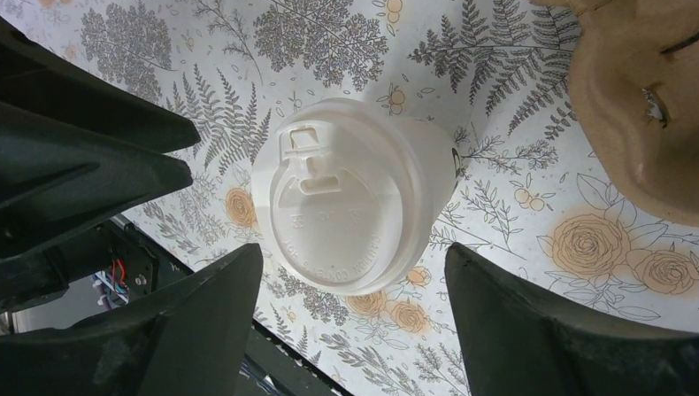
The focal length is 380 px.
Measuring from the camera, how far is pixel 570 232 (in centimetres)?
23.4

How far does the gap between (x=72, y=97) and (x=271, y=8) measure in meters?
0.18

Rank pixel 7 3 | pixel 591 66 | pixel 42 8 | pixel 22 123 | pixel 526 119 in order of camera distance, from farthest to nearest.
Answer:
pixel 7 3
pixel 42 8
pixel 526 119
pixel 591 66
pixel 22 123

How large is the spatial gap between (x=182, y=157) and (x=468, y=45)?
302 mm

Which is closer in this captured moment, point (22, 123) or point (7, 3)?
point (22, 123)

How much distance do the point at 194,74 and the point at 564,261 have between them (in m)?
0.35

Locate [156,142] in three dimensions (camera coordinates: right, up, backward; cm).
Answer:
(-9.7, 2.8, -19.3)

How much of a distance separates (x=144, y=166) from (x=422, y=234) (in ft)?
0.39

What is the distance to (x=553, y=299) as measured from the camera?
0.291ft

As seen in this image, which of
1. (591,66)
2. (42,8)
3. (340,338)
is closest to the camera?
(591,66)

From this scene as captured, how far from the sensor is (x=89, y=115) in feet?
0.58

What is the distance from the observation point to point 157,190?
169 millimetres

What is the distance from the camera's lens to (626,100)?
0.17m

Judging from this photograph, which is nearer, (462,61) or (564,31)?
(564,31)

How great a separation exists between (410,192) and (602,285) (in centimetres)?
16.2

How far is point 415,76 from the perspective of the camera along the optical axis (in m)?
0.26

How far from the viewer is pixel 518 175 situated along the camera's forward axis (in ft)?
0.79

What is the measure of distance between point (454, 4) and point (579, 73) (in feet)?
0.34

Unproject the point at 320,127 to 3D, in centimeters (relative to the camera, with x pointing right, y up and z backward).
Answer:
(-1.2, 2.9, -15.7)

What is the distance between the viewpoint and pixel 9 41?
159mm

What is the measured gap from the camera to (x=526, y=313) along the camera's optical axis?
0.08 meters

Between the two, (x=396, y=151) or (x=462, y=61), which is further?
(x=462, y=61)

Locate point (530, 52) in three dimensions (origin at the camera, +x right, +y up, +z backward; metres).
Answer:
(0.105, 0.084, -0.220)
